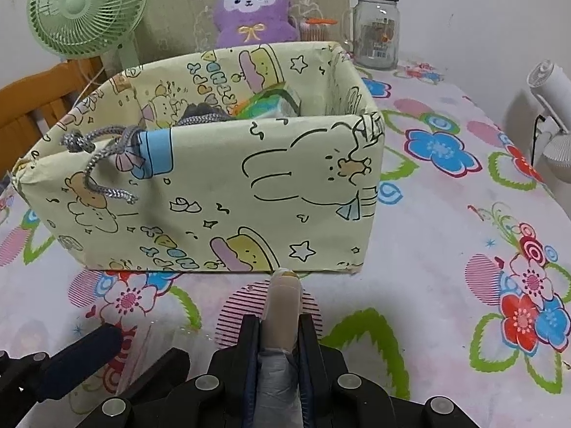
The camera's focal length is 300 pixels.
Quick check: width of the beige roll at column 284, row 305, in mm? 14 millimetres wide.
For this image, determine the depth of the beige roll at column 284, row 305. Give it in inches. Maybe 4.4 inches.
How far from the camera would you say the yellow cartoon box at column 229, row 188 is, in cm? Estimated at 12.3 centimetres.
